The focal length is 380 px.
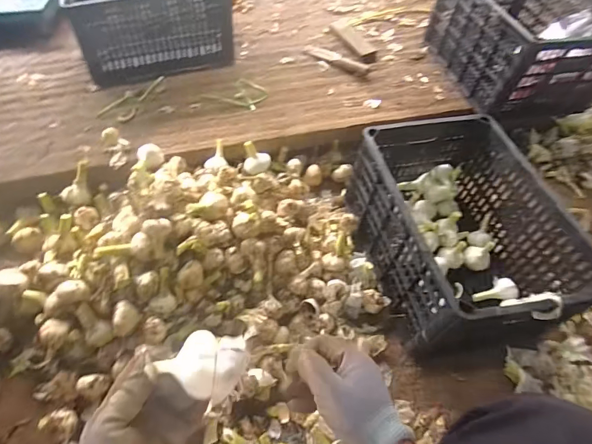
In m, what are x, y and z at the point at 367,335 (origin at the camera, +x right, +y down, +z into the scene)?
(0.142, 0.231, 0.787)

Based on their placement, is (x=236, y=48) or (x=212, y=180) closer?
(x=212, y=180)

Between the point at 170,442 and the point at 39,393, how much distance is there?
554 mm

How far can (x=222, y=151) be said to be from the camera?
37.78 inches

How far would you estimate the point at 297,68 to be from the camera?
120.1 centimetres

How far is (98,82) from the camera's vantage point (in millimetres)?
1087

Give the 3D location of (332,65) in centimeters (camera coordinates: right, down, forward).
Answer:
(11.0, -49.2, 120.1)

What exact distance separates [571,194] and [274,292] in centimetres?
87.5

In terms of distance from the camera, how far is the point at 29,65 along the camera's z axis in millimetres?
1195

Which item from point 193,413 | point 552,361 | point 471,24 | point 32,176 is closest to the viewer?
point 193,413

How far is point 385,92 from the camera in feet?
3.70

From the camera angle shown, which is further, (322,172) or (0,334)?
(322,172)

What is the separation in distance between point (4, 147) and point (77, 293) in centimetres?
56.2

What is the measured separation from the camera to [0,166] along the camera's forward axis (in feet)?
2.93

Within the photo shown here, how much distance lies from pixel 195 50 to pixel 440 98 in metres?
0.75

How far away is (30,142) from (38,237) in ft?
0.97

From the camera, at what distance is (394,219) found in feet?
2.54

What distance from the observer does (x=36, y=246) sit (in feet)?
2.72

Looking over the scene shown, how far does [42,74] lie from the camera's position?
1156mm

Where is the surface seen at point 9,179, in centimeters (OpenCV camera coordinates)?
(-71.8, -10.6, 87.6)

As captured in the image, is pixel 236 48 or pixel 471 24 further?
pixel 236 48

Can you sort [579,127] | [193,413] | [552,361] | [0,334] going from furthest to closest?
[579,127] → [552,361] → [0,334] → [193,413]

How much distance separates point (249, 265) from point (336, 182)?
390mm
